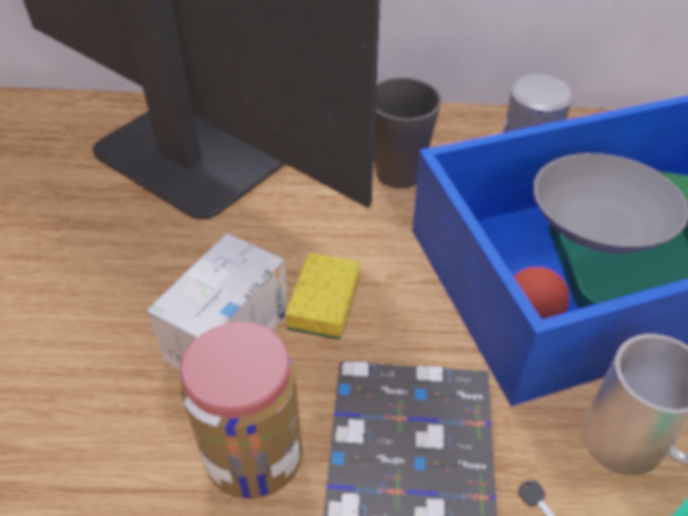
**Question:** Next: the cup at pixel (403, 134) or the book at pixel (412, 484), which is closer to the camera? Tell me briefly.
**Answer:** Going with the book.

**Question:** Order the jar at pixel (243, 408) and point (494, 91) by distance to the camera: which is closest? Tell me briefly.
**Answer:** the jar at pixel (243, 408)

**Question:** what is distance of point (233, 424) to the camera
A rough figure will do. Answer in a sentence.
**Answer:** Its depth is about 51 cm.

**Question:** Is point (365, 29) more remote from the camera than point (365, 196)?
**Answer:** no

